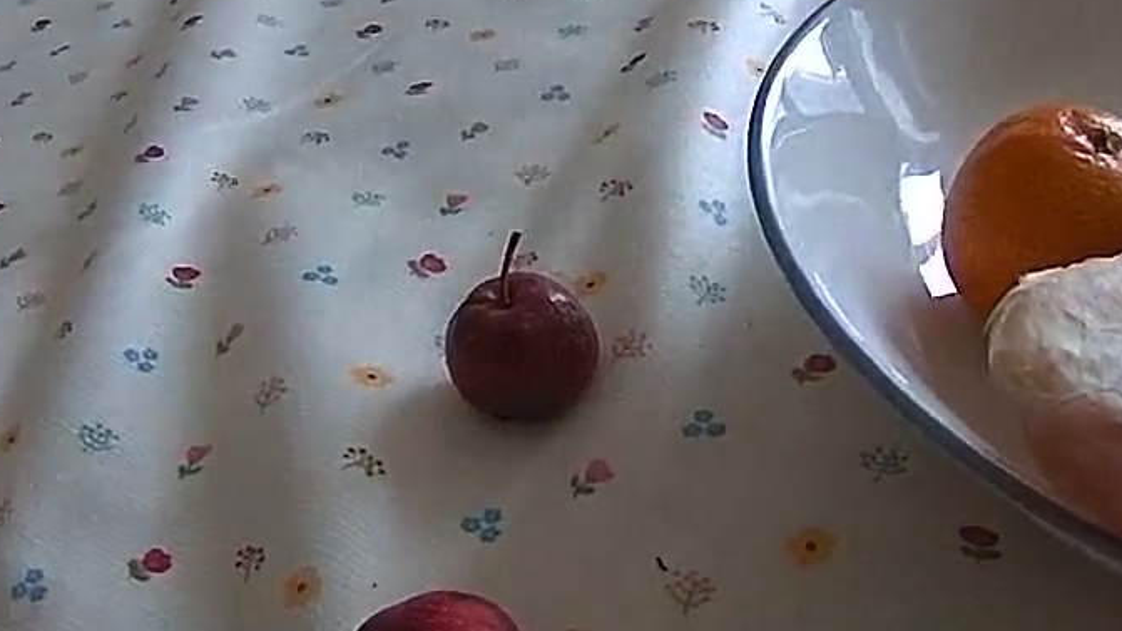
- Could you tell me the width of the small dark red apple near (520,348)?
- 2.5 cm
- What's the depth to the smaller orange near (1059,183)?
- 17.3 cm
